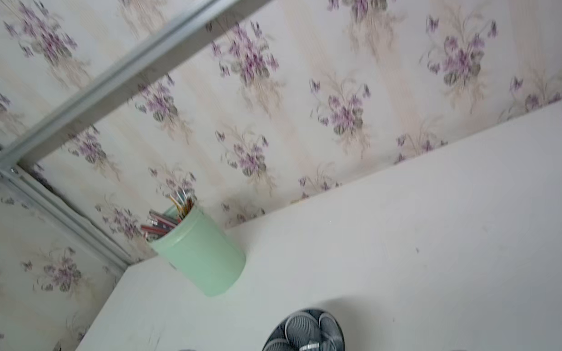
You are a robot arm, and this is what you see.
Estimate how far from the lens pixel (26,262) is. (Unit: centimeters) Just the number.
79.0

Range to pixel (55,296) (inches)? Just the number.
31.8

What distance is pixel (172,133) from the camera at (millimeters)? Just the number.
697

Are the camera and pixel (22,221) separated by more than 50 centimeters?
Yes.

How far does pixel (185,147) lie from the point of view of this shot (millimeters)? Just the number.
709

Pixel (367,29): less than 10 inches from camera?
No.

